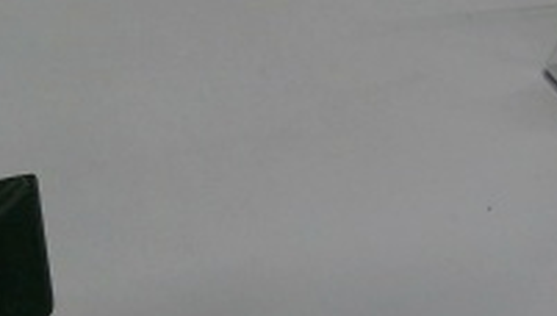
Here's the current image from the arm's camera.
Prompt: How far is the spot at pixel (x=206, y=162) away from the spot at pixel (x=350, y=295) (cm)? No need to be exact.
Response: 8 cm

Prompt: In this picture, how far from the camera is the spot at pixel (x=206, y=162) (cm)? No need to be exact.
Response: 23 cm

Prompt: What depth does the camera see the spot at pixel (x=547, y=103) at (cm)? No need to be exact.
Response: 28 cm

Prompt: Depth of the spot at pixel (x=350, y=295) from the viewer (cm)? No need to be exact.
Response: 20 cm

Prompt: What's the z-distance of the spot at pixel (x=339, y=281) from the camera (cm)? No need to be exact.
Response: 20 cm

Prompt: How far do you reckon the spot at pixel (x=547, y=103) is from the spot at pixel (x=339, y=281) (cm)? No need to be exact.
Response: 14 cm

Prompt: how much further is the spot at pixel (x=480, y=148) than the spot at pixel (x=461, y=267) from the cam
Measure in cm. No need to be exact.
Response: 4 cm

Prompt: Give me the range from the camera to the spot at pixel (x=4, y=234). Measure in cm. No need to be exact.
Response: 8 cm

